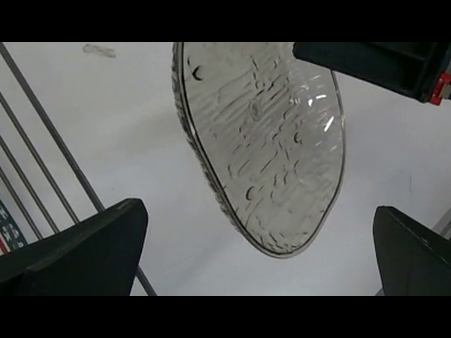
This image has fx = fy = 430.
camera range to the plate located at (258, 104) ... 228 mm
